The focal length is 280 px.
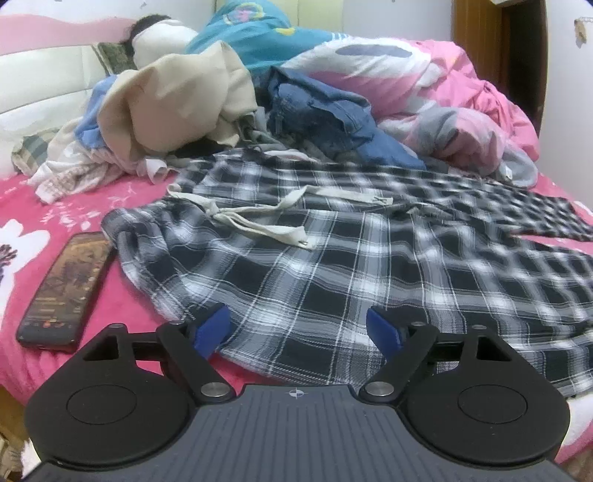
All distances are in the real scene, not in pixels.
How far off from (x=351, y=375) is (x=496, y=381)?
99mm

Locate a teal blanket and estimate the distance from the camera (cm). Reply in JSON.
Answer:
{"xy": [256, 33], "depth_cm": 53.2}

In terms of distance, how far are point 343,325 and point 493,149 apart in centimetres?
61.1

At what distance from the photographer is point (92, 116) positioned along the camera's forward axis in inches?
14.30

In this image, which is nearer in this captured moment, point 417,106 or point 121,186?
point 121,186

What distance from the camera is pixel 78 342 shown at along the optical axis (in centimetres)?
14.2

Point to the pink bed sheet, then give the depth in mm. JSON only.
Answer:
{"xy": [122, 193], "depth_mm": 374}

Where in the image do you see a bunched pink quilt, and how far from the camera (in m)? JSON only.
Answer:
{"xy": [444, 92], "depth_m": 0.669}

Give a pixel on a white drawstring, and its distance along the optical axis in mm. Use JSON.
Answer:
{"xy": [281, 232], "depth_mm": 257}

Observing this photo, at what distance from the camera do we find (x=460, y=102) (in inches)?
27.30

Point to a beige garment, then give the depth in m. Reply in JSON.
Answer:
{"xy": [178, 99], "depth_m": 0.378}

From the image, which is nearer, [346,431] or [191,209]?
[346,431]

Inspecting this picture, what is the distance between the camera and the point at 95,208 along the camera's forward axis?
321mm

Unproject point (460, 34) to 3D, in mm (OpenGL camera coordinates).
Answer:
(1354, 1744, -1518)

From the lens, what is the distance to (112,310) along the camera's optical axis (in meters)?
0.175

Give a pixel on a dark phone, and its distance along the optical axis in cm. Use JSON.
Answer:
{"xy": [66, 289], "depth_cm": 17.6}

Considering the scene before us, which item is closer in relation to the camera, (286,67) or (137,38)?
(286,67)

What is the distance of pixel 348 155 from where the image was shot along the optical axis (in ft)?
1.735

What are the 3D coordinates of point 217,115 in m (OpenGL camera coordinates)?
(-0.137, 0.218, -0.423)

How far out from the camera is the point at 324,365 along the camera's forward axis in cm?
14.7

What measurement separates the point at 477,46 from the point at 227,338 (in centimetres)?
280.8

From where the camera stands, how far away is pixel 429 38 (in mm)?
1826

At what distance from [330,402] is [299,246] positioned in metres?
0.201
